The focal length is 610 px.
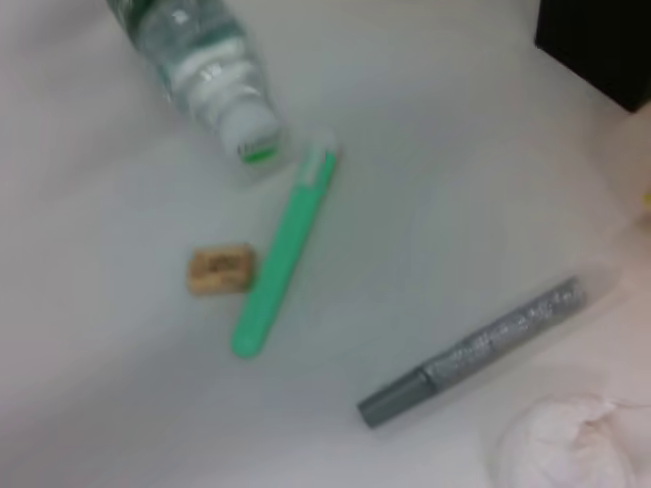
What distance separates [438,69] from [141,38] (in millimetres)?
163

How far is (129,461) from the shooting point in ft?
0.92

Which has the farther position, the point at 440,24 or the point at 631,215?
the point at 440,24

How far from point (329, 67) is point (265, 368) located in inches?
7.09

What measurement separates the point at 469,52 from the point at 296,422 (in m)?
0.22

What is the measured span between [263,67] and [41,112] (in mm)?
140

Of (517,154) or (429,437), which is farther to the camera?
(517,154)

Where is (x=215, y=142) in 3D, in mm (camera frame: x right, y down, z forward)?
(-66, -58, 350)

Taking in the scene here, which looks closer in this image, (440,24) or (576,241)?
(576,241)

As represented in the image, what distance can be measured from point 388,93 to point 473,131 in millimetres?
54

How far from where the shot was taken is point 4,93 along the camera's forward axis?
39.3 centimetres

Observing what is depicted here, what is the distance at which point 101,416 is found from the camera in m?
0.29

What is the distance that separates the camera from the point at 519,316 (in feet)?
0.91

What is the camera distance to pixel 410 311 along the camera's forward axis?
0.943 ft

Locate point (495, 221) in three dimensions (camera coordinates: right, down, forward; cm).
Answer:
(8.0, -1.2, 30.2)

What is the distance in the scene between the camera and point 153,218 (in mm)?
334

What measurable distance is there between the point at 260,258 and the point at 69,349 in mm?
104

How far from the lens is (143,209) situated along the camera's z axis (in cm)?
33.7

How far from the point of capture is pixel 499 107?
0.33m

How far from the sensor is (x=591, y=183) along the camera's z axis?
303 millimetres

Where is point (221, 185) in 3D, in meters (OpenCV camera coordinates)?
(-0.061, -0.033, 0.337)
